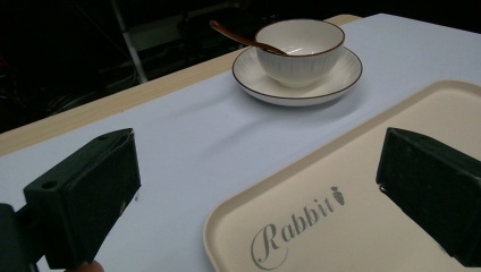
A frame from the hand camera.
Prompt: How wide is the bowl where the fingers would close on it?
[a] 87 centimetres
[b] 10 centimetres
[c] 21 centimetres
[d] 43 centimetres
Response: b

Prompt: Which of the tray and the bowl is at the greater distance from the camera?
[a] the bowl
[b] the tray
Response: a

